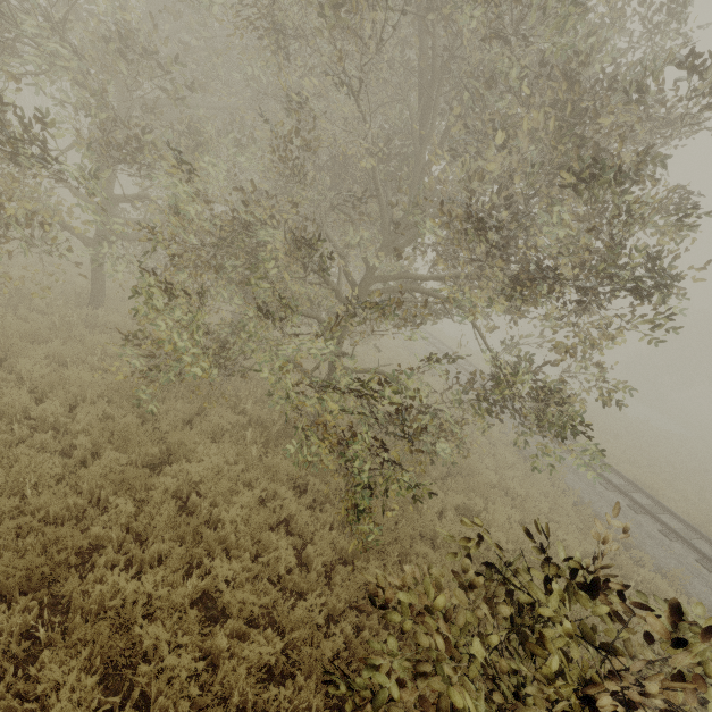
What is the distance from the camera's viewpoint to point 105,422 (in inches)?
262

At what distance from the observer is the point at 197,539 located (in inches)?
218

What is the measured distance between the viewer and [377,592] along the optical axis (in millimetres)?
3502

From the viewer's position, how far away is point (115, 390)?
8.05 meters

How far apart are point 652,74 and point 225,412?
859 centimetres

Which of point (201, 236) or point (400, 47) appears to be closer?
point (201, 236)

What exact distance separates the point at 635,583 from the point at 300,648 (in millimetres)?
8879

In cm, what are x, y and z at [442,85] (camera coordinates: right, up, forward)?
(149, 467, 631)

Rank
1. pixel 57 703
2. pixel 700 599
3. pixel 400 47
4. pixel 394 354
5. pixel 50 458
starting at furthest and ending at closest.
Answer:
1. pixel 394 354
2. pixel 700 599
3. pixel 400 47
4. pixel 50 458
5. pixel 57 703

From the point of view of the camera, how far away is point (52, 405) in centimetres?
662

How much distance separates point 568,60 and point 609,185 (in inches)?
81.3

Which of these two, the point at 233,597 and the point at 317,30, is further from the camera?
the point at 317,30

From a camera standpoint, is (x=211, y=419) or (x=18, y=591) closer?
(x=18, y=591)

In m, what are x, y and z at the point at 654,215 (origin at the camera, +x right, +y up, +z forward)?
(3.55, 1.67, 4.34)

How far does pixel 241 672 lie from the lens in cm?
410

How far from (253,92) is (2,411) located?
960 cm

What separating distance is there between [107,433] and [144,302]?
9.34 ft

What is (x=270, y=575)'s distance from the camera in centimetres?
579

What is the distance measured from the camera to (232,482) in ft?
21.2

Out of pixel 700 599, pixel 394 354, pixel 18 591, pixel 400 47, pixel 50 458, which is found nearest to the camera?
pixel 18 591

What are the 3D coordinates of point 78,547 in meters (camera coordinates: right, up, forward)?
(-3.89, -2.70, 5.07)

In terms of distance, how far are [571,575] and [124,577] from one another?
5.05 m
